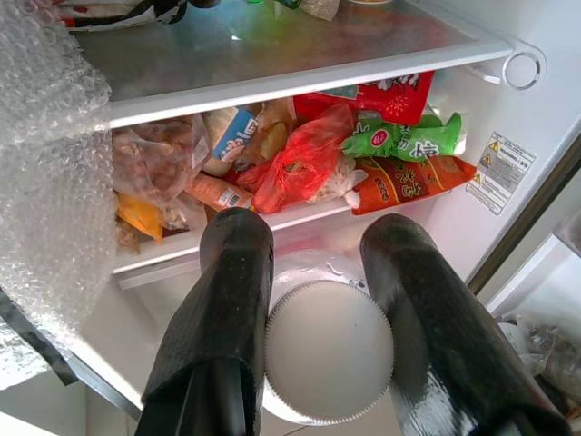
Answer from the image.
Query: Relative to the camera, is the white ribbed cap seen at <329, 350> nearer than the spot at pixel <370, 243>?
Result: Yes
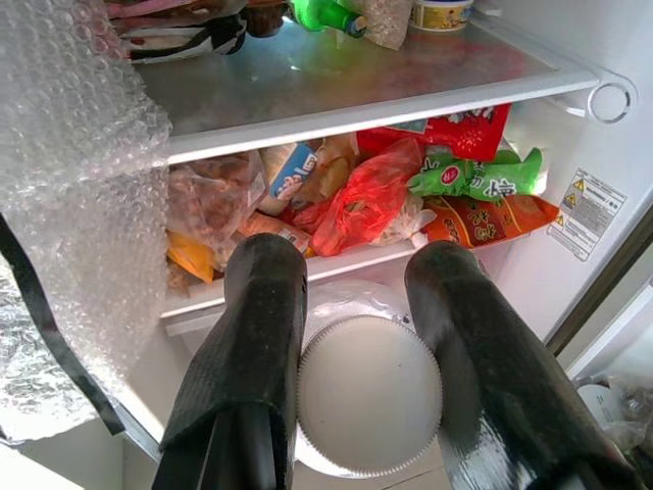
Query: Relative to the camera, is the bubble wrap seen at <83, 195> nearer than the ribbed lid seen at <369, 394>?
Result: No
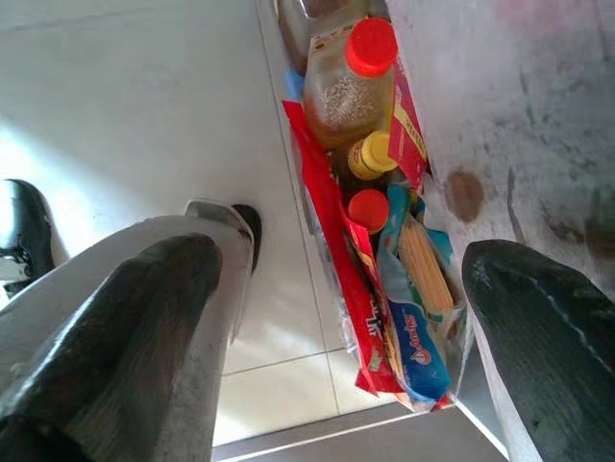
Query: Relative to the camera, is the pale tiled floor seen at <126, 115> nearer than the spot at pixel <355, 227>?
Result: No
